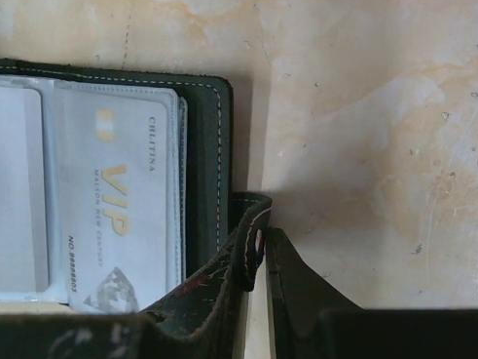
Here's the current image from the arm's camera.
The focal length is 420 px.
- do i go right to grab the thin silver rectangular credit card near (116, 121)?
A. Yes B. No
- B.
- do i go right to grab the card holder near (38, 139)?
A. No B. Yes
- A.
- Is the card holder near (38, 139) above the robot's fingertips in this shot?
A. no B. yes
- B.
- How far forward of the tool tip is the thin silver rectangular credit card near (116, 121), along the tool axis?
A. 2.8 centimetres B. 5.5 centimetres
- A.
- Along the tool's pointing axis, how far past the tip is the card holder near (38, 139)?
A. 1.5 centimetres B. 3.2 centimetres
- B.
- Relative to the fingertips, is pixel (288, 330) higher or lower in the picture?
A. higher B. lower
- B.
